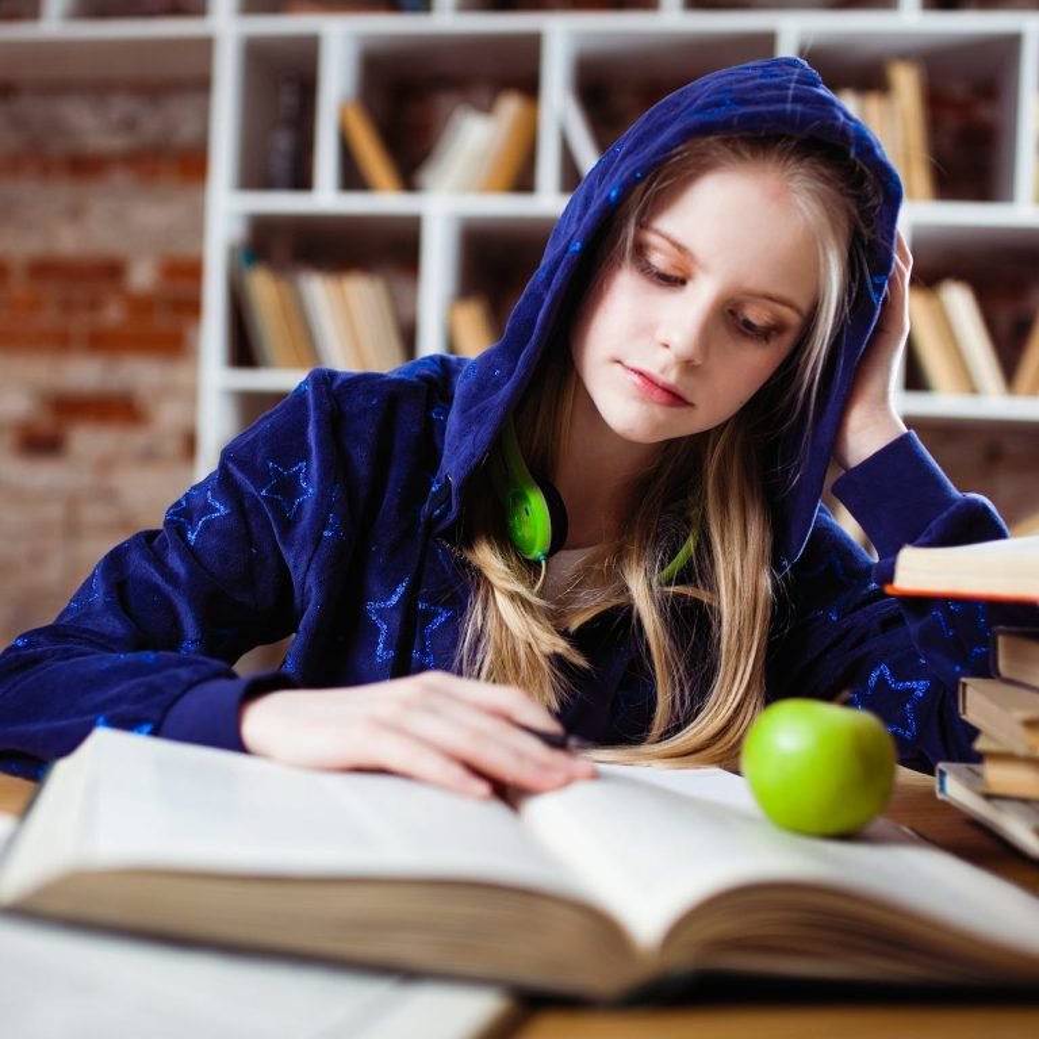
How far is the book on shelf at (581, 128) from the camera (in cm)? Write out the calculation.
Opposite edges: (563, 96), (592, 167)
Physical span ≈ 17.2 cm
Span in pixels = √((592 - 563)² + (167 - 96)²) = 77 px
Focal length ≈ 1180 px
Distance = focal length · physical span / span in pixels = 1180 · 17.2 / 77 = 263.6 cm
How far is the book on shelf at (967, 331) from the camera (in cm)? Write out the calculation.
Opposite edges: (950, 280), (995, 396)
Physical span ≈ 26.7 cm
Span in pixels = √((995 - 950)² + (396 - 280)²) = 124 px
Distance = focal length · physical span / span in pixels = 1180 · 26.7 / 124 = 254.1 cm
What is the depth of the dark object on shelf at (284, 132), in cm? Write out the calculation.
Opposite edges: (290, 74), (283, 189)
Physical span ≈ 28.4 cm
Span in pixels = √((290 - 283)² + (189 - 74)²) = 115 px
Distance = focal length · physical span / span in pixels = 1180 · 28.4 / 115 = 291.4 cm
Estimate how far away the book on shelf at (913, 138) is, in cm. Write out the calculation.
Opposite edges: (903, 59), (918, 200)
Physical span ≈ 30.9 cm
Span in pixels = √((918 - 903)² + (200 - 59)²) = 142 px
Distance = focal length · physical span / span in pixels = 1180 · 30.9 / 142 = 256.8 cm
